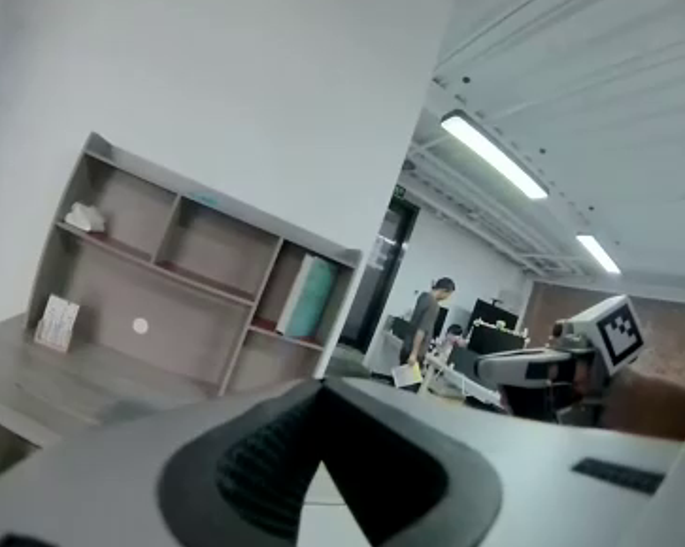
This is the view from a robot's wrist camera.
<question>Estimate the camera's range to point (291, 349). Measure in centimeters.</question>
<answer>98.0 cm</answer>
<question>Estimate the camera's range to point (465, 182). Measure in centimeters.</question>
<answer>303.1 cm</answer>
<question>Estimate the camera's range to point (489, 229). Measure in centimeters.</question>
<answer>442.8 cm</answer>
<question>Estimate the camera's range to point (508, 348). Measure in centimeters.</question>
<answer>243.1 cm</answer>
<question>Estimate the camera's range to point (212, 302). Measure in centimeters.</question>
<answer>86.2 cm</answer>
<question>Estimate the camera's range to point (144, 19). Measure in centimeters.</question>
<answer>62.3 cm</answer>
